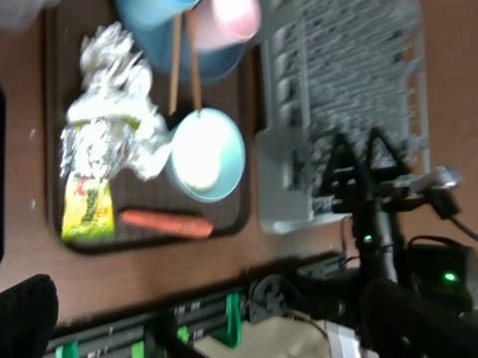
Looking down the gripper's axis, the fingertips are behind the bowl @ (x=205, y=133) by 36.9 centimetres.
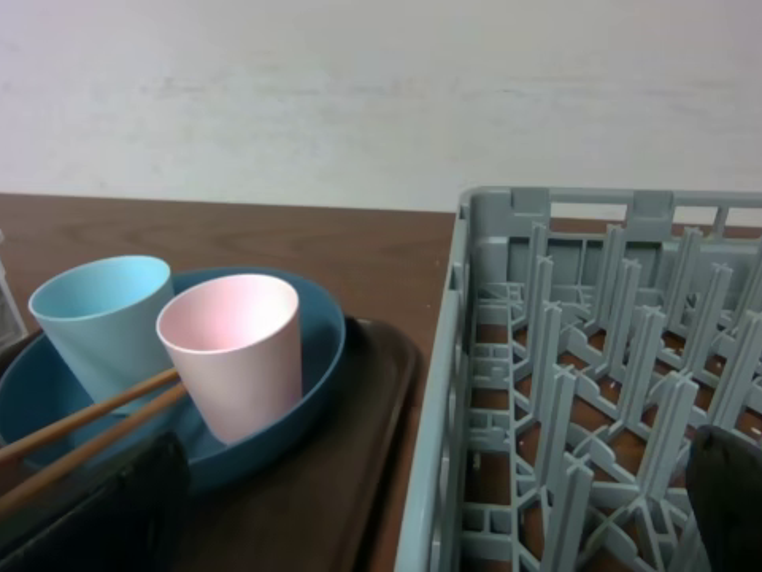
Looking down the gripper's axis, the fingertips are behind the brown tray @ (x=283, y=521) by 12.1 centimetres.
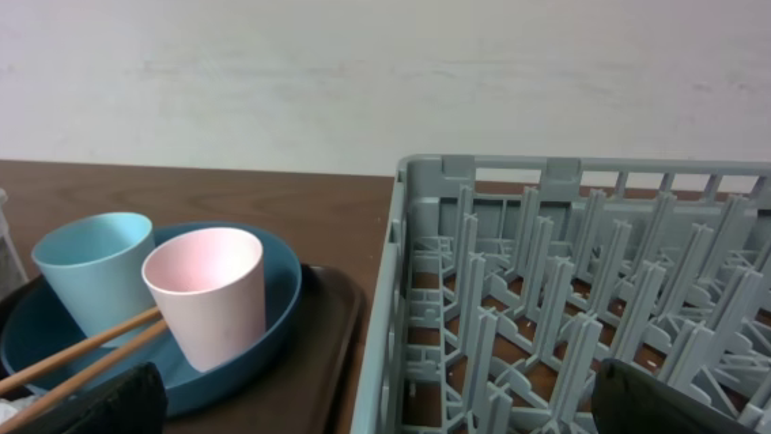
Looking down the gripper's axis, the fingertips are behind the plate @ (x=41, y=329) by 18.0 centimetres.
